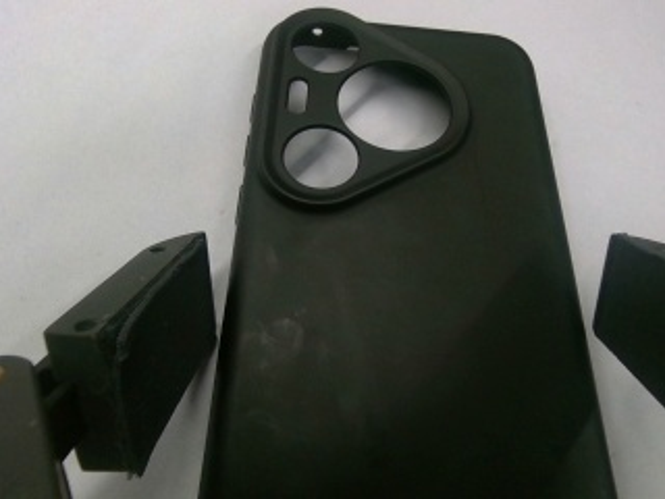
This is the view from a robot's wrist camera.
What is the depth value of the black phone case at pixel (406, 312)? I need it in inches. Return JSON.

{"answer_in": 3.7}

So how far is the black phone case at pixel (406, 312) from the spot at (61, 252)? I need it in inches. Return JSON.

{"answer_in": 3.1}

what is distance of the spot at (476, 48) to the camera
I need it in inches. Return JSON.

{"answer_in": 5.0}

What's the range from the camera to the spot at (636, 333)? I need it in inches. Return JSON.

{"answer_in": 3.1}

